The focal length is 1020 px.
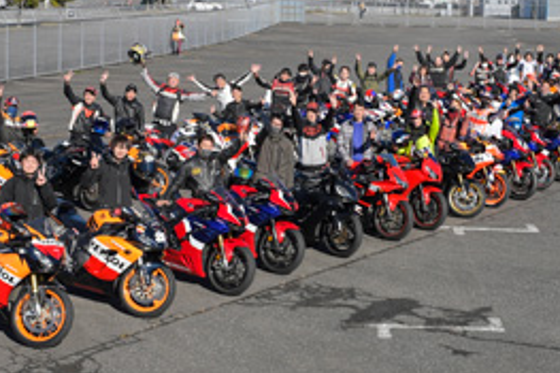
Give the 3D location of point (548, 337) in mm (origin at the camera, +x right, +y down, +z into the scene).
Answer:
(2600, 1459, 9916)

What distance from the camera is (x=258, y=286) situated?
1151cm

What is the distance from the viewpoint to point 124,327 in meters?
10.1

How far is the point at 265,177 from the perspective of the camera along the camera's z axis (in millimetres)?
12463

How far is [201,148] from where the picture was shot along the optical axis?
1288cm

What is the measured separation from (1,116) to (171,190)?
502 centimetres

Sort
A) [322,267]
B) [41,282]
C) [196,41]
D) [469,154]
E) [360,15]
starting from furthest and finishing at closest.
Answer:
[360,15] > [196,41] > [469,154] > [322,267] > [41,282]

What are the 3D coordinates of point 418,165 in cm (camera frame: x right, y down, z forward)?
(189, -29, 1383)

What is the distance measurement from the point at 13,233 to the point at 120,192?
2.25 meters

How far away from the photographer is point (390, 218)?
44.8ft

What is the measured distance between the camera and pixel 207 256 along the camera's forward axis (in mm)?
11153

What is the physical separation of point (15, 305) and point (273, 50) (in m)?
39.8

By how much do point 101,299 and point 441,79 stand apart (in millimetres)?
15648

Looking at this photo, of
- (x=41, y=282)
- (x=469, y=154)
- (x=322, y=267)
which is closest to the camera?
(x=41, y=282)

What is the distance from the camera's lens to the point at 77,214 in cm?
1060

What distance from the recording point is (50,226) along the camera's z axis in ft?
32.1

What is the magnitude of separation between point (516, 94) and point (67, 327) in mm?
13691

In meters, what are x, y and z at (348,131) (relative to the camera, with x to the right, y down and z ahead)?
(1.05, -0.86, 15.65)

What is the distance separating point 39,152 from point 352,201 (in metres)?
4.85

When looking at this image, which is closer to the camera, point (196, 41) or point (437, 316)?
point (437, 316)

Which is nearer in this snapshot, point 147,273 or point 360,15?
point 147,273

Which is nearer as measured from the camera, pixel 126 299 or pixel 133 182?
pixel 126 299

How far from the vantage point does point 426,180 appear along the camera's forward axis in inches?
547
